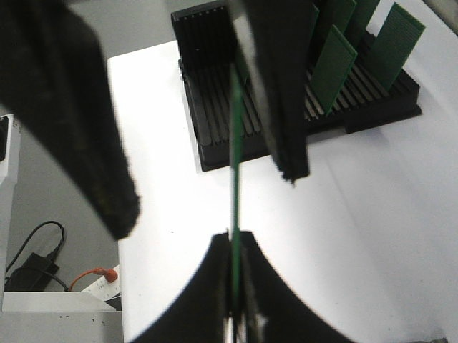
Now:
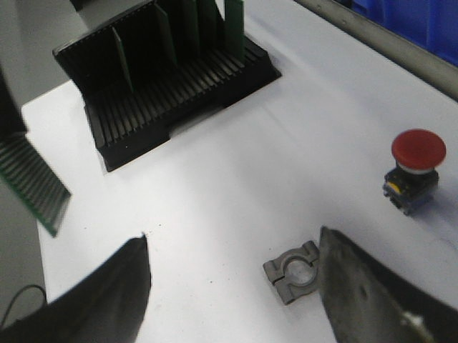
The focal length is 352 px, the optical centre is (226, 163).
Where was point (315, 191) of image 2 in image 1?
[450, 275]
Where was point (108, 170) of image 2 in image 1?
[203, 168]
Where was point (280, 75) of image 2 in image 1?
[420, 112]
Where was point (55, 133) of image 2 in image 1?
[145, 102]
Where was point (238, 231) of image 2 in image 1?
[352, 296]
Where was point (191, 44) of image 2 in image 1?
[321, 45]
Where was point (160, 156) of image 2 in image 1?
[265, 171]
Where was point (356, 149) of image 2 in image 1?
out of view
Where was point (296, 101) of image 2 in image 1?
[437, 154]
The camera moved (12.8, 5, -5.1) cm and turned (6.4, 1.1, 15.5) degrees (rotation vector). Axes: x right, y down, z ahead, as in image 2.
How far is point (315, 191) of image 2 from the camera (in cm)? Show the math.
Same point in image 1: (450, 275)
Lens distortion: small
With the camera's turn undone = (450, 275) rotated by (-6.4, -1.1, -15.5) degrees = (475, 252)
Shift in x = 475 − 315 = 160 px
Pixels from centre = 475 − 226 = 249 px
Depth = (focal length × move right − pixels from centre × move ahead) ÷ shift = (352 × 12.8 − 249 × (-5.1)) ÷ 160 = (4505.6 − (-1269.9)) ÷ 160 = 5775.5 ÷ 160 = 36.1 cm
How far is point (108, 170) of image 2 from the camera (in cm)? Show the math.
Same point in image 1: (203, 168)
Lens distortion: small
With the camera's turn undone = (203, 168) rotated by (-6.4, -1.1, -15.5) degrees = (204, 214)
Shift in x = 204 − 108 = 96 px
Pixels from centre = 204 − 226 = -22 px
Depth = (focal length × move right − pixels from centre × move ahead) ÷ shift = (352 × 12.8 − (-22) × (-5.1)) ÷ 96 = (4505.6 − 112.2) ÷ 96 = 4393.4 ÷ 96 = 45.8 cm
